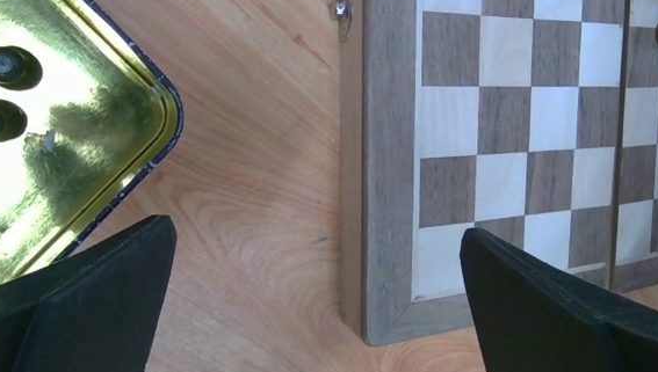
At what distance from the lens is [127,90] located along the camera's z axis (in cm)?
18.8

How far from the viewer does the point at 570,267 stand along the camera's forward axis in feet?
0.854

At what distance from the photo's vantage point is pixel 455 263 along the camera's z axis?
0.231 meters

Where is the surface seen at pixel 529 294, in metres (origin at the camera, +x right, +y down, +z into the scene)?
(0.041, 0.022, 0.103)

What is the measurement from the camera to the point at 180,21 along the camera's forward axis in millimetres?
192

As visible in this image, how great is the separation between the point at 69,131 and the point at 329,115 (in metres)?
0.105

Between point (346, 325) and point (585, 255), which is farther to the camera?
point (585, 255)

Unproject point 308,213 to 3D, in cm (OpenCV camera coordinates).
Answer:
(-1.0, 1.2, 22.6)

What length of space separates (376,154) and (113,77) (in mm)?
107

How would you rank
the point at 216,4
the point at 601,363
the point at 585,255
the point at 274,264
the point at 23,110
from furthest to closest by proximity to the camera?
1. the point at 585,255
2. the point at 274,264
3. the point at 216,4
4. the point at 23,110
5. the point at 601,363

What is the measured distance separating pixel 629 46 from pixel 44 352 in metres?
0.283

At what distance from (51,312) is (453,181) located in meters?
0.175

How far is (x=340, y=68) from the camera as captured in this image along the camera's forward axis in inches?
8.70

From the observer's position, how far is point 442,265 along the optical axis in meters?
0.228

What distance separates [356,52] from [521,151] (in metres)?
0.093

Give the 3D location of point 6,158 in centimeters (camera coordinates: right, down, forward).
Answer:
(-11.5, -1.0, 17.5)

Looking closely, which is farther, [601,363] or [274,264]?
[274,264]

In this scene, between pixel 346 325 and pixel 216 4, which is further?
pixel 346 325

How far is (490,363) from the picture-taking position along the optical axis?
125mm

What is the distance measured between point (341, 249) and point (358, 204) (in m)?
0.029

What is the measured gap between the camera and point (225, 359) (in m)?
0.220

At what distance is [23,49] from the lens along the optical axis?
165 millimetres

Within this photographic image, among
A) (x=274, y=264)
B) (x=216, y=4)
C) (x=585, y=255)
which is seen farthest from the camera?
(x=585, y=255)
